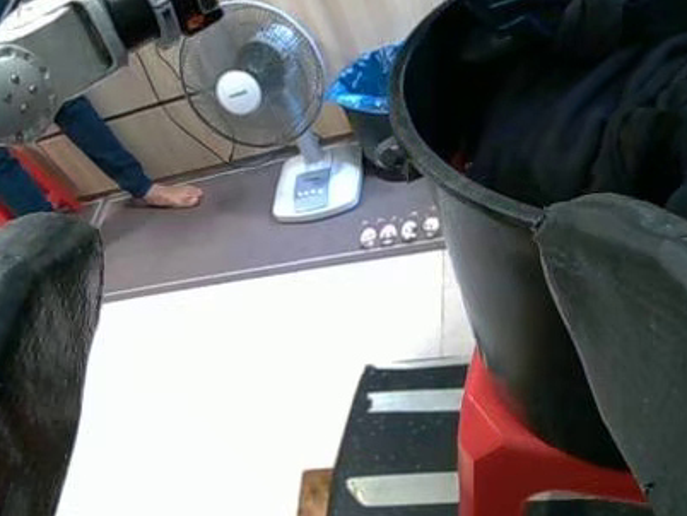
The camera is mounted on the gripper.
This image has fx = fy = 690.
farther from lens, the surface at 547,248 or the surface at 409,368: surface at 409,368
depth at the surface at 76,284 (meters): 0.082
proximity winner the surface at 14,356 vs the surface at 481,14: surface at 14,356
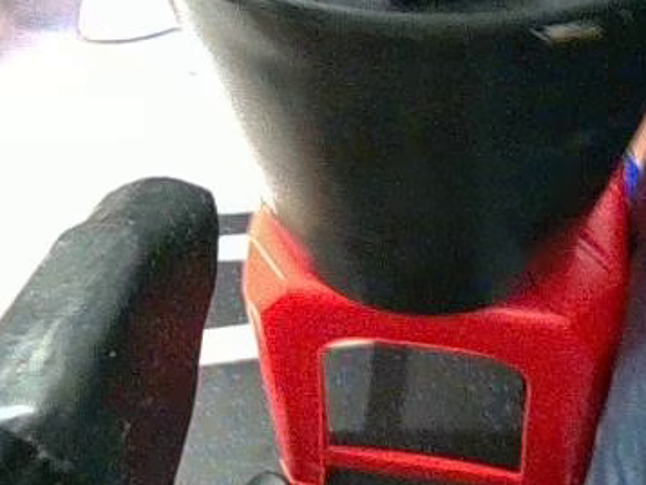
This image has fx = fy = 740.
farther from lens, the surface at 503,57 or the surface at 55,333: surface at 503,57
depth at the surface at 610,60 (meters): 0.247
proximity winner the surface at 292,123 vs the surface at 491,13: surface at 491,13
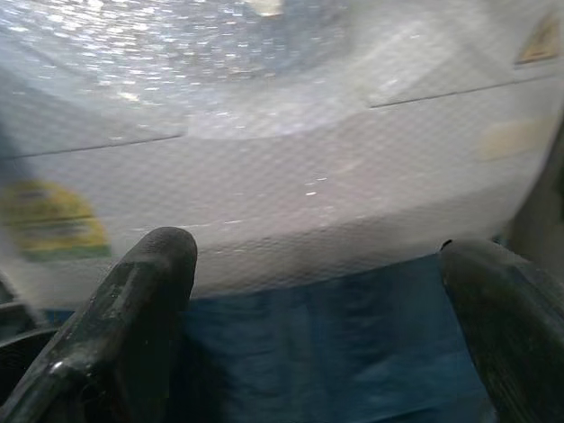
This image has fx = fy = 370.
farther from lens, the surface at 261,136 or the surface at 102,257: surface at 102,257
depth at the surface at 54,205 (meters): 0.296
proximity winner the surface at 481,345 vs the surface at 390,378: surface at 481,345
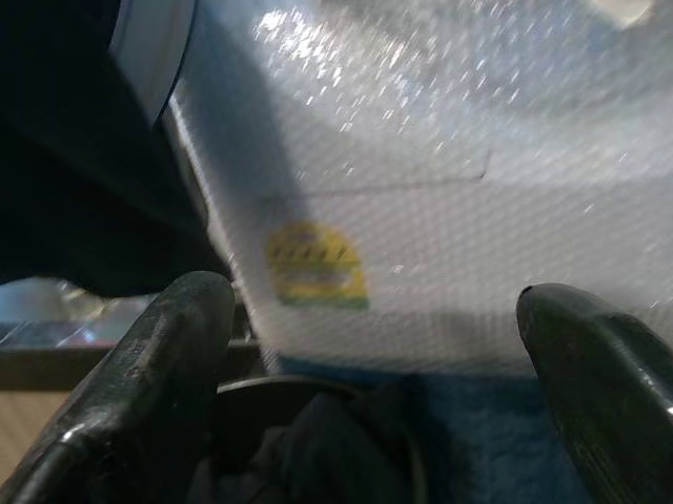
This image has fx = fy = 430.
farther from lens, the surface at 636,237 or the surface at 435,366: surface at 435,366
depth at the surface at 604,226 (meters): 0.259
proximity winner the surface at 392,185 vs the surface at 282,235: surface at 392,185
